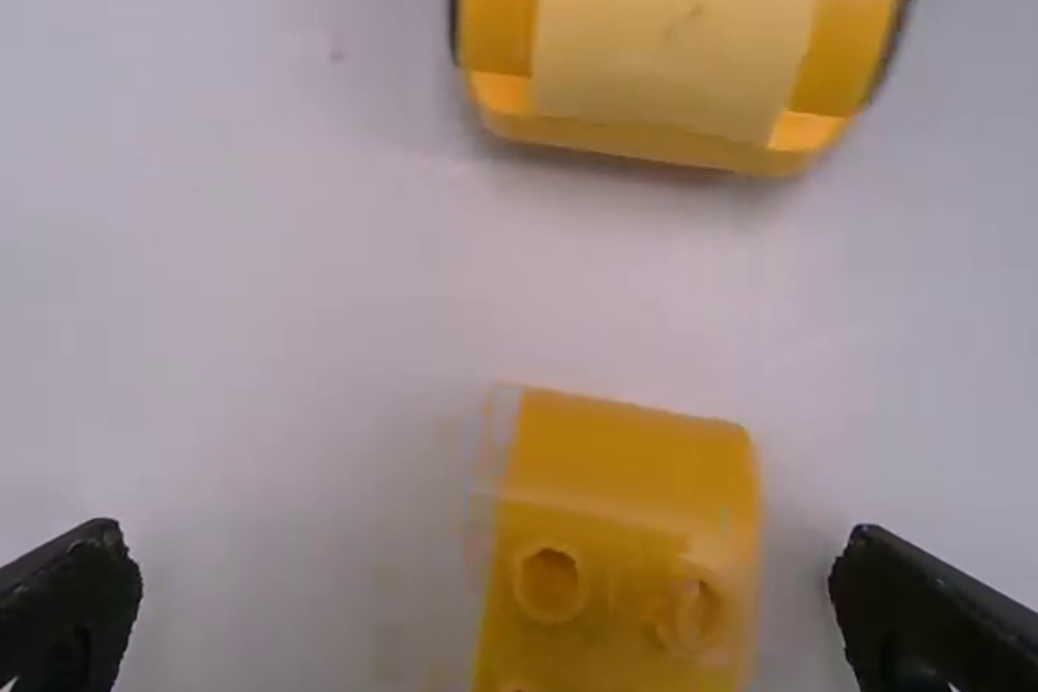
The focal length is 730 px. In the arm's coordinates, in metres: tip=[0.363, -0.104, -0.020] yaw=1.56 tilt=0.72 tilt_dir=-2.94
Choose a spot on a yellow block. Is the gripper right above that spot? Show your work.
Yellow block: pixel (611, 596)
Where the gripper would land: (482, 567)
Error right in the image ≈ 0.017 m
Error up in the image ≈ -0.003 m
Image right, in the arm's axes = (cos(yaw), sin(yaw)) = (cos(1.56), sin(1.56)) = (0.011, 1.000)
Image up, in the arm's axes = (-sin(yaw), cos(yaw)) = (-1.000, 0.011)
Move = error right × image right + error up × image up = 0.017 × (0.011, 1.000) + (-0.003) × (-1.000, 0.011) = (0.003, 0.017) m
Goal = tip + move = (0.363, -0.104) + (0.003, 0.017) = (0.366, -0.087) m
Length of the move = √(0.003² + 0.017²) = 0.017 m
Lined up (within 0.02 m)? 0.017 < 0.02, so yes
